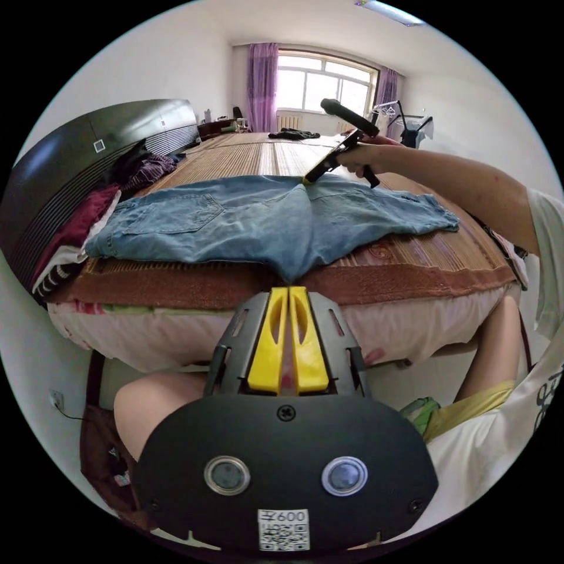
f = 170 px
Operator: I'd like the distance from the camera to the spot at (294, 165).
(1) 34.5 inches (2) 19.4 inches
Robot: 1
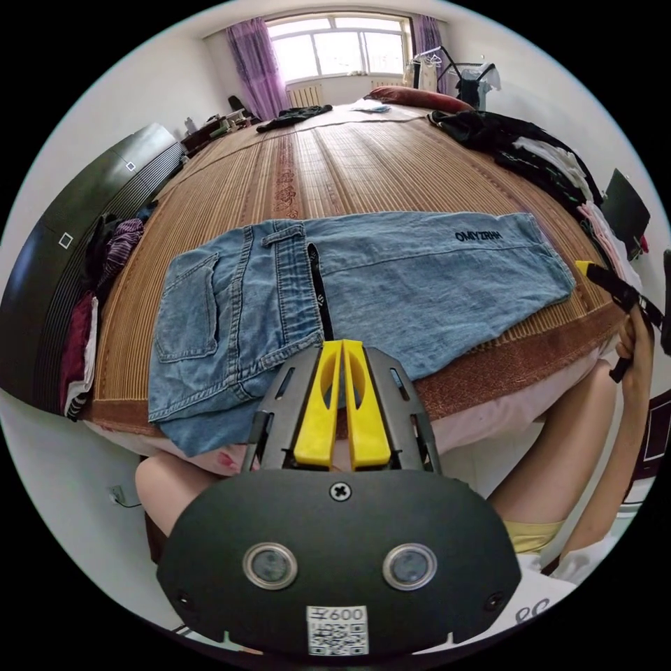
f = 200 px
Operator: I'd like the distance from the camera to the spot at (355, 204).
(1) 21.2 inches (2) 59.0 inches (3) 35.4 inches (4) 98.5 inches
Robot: 1
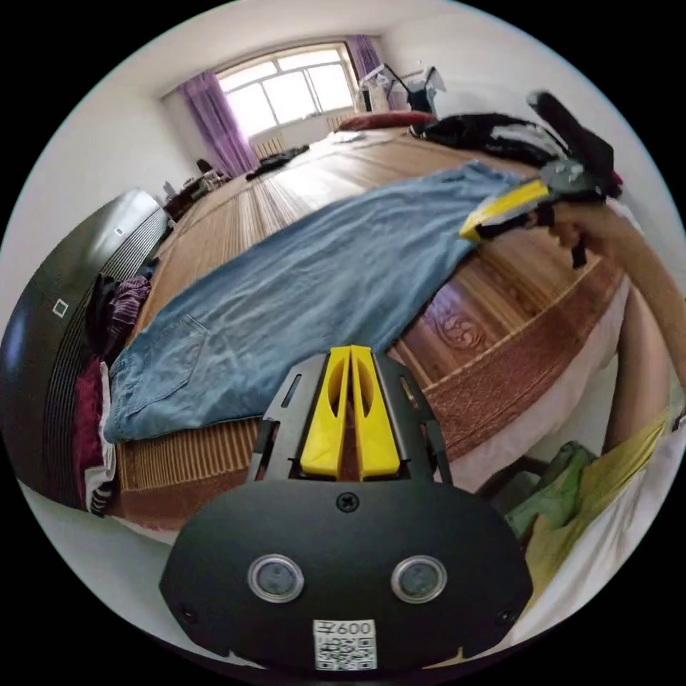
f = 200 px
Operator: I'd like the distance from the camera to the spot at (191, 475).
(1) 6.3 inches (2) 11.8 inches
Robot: 2
